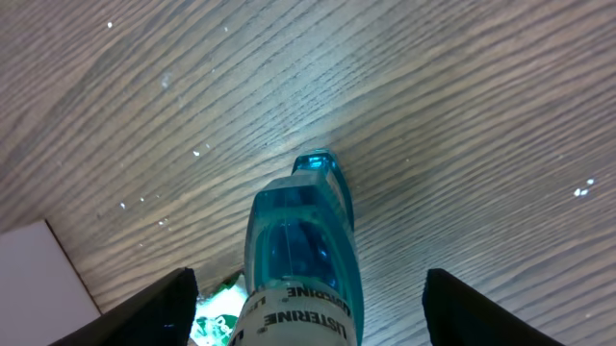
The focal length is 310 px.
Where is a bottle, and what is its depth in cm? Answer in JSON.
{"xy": [302, 310], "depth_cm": 6.6}
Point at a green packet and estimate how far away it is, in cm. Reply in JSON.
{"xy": [218, 308], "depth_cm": 21.8}
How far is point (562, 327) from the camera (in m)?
0.225
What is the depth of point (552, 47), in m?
0.196
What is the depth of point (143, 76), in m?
0.226
